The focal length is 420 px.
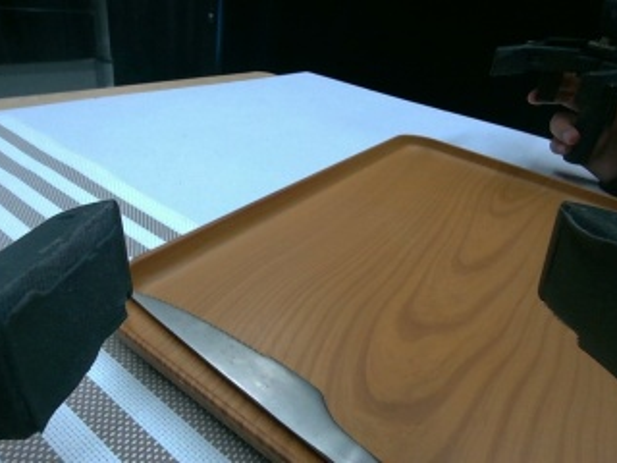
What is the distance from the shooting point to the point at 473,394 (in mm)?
173

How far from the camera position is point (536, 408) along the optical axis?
0.172 m

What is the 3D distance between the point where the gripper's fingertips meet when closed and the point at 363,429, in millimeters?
89

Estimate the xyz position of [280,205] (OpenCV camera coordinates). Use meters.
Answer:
(-0.019, -0.017, 0.280)

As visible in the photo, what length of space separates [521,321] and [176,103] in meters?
0.405

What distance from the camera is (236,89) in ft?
1.845

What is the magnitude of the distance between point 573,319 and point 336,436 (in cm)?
9.7

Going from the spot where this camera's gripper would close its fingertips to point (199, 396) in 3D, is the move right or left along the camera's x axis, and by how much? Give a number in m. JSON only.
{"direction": "left", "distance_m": 0.043}

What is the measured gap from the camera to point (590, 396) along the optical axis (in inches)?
7.19

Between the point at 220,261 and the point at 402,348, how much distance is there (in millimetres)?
102

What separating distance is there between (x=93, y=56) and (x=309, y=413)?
6.113 feet

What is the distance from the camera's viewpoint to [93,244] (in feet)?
0.241

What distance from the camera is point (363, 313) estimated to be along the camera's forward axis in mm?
206

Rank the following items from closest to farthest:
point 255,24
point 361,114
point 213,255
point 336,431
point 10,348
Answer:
point 10,348 → point 336,431 → point 213,255 → point 361,114 → point 255,24

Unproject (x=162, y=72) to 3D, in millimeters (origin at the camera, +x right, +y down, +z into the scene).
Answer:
(-695, -759, 1984)

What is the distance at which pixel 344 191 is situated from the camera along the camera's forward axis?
1.068 feet

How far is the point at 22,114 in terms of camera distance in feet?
1.206

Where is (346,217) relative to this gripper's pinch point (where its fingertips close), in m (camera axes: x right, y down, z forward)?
(0.022, -0.005, 0.183)

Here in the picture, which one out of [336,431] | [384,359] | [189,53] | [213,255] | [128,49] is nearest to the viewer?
[336,431]

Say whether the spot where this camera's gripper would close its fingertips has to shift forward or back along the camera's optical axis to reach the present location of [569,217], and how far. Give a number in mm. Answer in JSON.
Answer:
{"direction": "back", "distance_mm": 30}

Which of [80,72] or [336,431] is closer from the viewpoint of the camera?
[336,431]

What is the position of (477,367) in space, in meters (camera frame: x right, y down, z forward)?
(0.076, 0.061, 0.187)

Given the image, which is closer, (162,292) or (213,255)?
(162,292)

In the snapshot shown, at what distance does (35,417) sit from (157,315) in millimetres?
124

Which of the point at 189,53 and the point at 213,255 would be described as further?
the point at 189,53

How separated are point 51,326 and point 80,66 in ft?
6.017

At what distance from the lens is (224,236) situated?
0.239m
